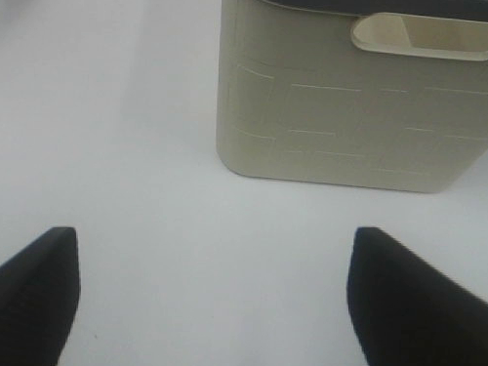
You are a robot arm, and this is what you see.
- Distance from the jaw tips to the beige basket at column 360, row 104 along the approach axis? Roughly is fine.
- approximately 21 cm
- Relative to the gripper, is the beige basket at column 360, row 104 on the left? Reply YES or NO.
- NO
